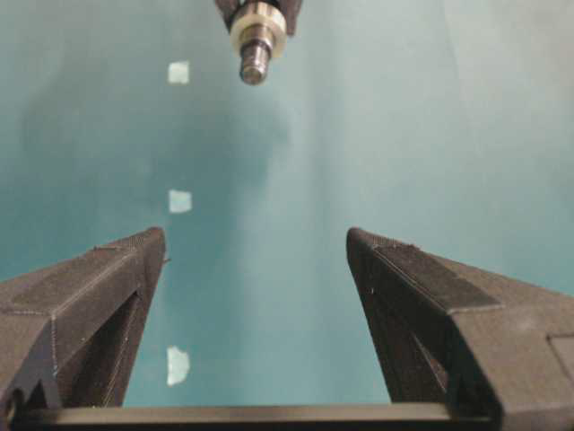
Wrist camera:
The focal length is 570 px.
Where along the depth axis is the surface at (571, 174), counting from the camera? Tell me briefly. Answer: Somewhere near 33.4 centimeters.
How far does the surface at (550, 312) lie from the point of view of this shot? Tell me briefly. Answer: Around 8.2 centimeters.
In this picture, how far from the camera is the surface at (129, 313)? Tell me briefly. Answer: About 13.0 centimeters from the camera.
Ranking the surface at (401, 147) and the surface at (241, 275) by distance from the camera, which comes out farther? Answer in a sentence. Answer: The surface at (401, 147) is the farther one.
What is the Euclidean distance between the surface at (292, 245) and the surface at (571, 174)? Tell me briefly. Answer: Roughly 17.6 centimeters.
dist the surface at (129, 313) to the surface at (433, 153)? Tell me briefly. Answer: Somewhere around 24.0 centimeters.
